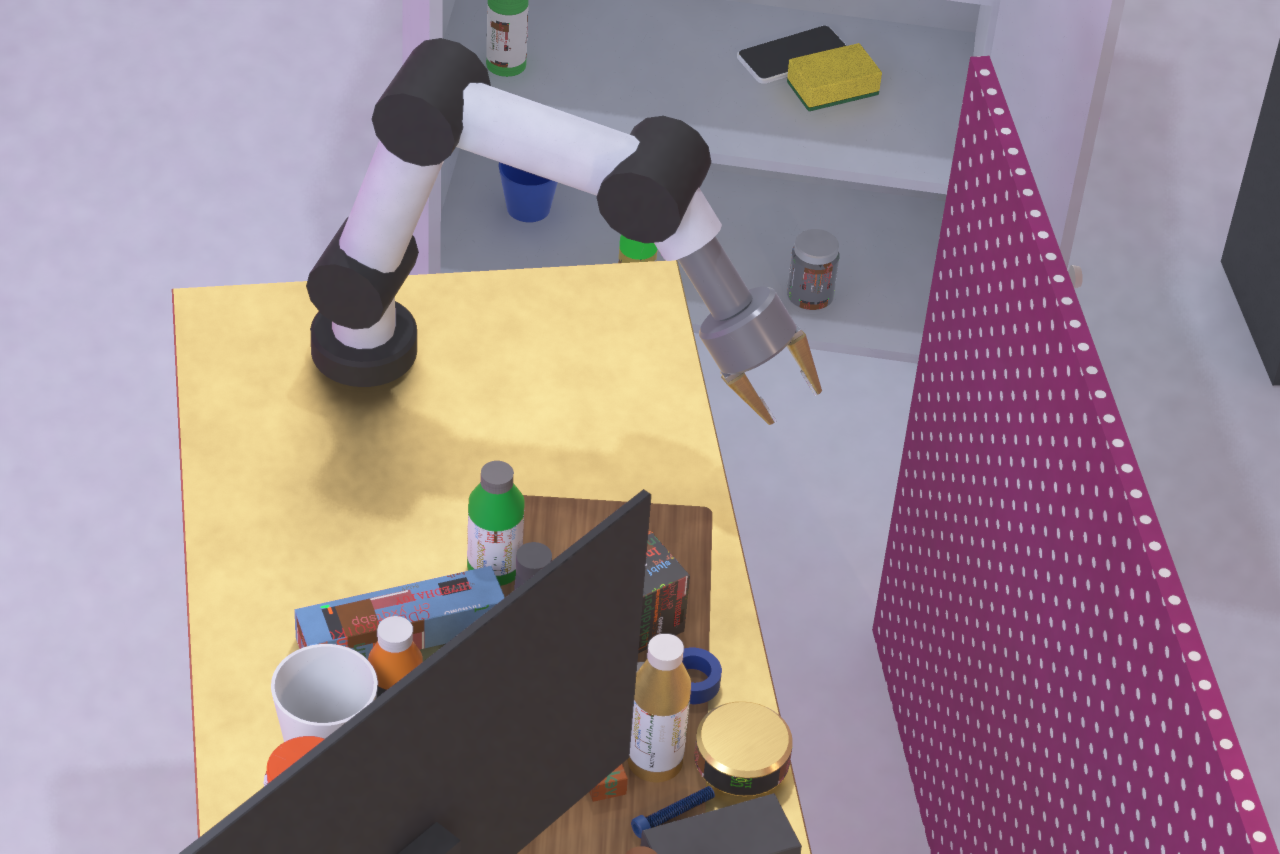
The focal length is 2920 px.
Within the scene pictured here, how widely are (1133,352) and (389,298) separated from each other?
56.34 inches

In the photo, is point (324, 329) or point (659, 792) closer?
point (659, 792)

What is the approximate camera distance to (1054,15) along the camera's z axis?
323.4cm

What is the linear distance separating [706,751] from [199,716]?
1.484 ft

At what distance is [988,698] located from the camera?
3017 mm

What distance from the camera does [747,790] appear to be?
255.0cm

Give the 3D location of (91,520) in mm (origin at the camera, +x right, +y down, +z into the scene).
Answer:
(-679, 116, 3608)

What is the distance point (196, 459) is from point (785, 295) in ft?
4.298

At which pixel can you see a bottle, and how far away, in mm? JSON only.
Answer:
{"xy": [495, 522], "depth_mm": 2654}

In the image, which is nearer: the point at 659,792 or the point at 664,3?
the point at 659,792

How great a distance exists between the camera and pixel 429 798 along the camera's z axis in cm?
215.1

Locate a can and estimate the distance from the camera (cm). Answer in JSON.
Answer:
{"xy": [743, 748], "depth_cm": 255.4}

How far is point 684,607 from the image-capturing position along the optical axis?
2.663 metres

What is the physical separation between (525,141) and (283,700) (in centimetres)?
55.1

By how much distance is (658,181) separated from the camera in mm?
2627

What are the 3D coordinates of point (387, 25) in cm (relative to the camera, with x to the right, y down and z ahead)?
(-37.5, -59.7, 433.5)

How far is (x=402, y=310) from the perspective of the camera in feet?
9.588

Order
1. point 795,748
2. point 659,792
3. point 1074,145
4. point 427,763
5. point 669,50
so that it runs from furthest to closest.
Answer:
point 669,50 → point 795,748 → point 1074,145 → point 659,792 → point 427,763

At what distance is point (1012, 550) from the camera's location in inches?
113.64
